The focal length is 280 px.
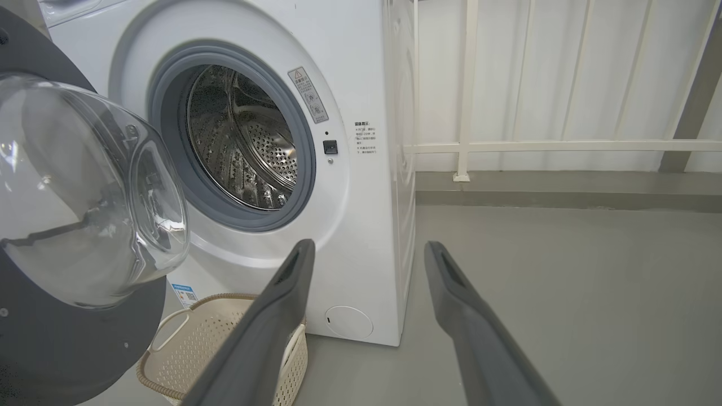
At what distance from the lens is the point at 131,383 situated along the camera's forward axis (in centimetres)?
58.1

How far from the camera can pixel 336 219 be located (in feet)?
1.545

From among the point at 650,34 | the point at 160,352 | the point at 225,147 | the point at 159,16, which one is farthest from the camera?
the point at 650,34

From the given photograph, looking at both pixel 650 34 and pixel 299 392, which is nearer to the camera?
pixel 299 392

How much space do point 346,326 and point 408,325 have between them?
0.515 ft

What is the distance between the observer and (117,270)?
0.940 ft

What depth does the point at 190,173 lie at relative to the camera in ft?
1.821

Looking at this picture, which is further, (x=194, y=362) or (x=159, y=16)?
(x=194, y=362)

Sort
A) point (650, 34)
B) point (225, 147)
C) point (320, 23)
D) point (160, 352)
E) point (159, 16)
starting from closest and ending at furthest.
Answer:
point (320, 23) < point (159, 16) < point (160, 352) < point (225, 147) < point (650, 34)

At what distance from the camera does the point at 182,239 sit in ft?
1.238

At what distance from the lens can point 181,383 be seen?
0.541m

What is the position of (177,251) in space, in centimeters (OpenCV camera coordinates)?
(-23.0, 6.5, 35.3)

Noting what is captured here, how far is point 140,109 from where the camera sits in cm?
48.2

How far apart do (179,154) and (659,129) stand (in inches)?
60.62

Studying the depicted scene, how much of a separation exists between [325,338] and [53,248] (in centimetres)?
52.1

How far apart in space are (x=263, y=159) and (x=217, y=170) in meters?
0.143

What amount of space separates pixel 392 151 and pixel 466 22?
2.734ft

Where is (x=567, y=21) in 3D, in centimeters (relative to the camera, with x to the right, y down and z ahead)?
(69.7, -59.7, 90.4)

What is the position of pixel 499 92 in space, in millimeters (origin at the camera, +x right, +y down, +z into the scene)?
(536, -409, 1059)

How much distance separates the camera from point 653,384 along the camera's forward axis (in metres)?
0.463

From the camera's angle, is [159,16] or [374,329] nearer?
[159,16]

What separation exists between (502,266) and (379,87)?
2.196ft

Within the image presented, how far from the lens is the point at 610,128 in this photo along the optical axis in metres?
1.012
